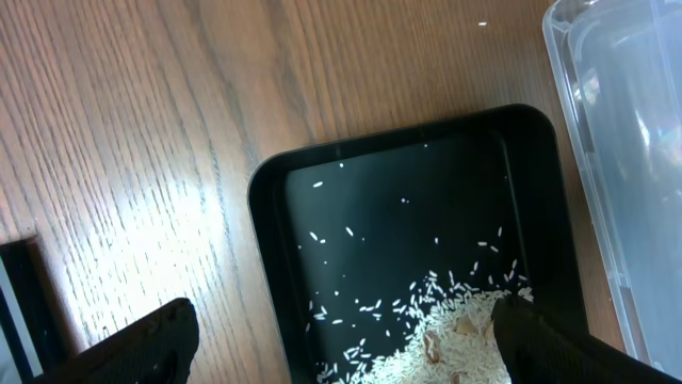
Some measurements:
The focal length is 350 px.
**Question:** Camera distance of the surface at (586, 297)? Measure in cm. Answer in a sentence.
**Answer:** The distance from the camera to the surface at (586, 297) is 25.9 cm.

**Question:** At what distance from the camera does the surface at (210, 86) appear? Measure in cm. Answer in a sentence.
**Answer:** From the viewpoint of this photo, the surface at (210, 86) is 22.6 cm away.

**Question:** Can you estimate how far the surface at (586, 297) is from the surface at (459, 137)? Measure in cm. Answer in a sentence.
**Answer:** Measured in 3D, the distance from the surface at (459, 137) to the surface at (586, 297) is 15.7 cm.

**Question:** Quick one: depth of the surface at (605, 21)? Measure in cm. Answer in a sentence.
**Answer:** Measured from the camera, the surface at (605, 21) is 24.0 cm away.

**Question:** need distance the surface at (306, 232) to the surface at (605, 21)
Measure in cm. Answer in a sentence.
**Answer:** distance from the surface at (306, 232) to the surface at (605, 21) is roughly 25.5 cm

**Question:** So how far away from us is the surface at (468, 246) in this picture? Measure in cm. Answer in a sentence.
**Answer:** The camera is separated from the surface at (468, 246) by 24.5 cm.

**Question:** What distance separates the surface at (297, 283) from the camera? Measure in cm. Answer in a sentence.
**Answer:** The range from the camera to the surface at (297, 283) is 23.5 cm.

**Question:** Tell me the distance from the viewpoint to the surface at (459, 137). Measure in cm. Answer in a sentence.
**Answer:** The surface at (459, 137) lies at roughly 24.0 cm from the camera.

